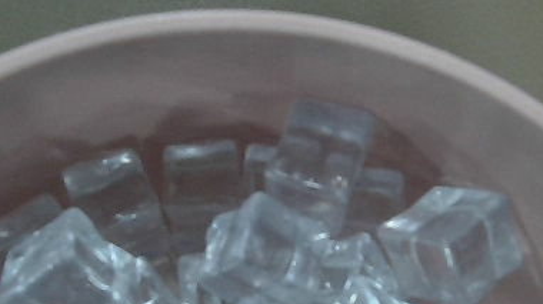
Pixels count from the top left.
For this image, determine the depth of the ice at <452, 246>.
Answer:
Its depth is about 157 mm.
How much is the width of the ice at <452, 246>?
Answer:
Close to 31 mm.
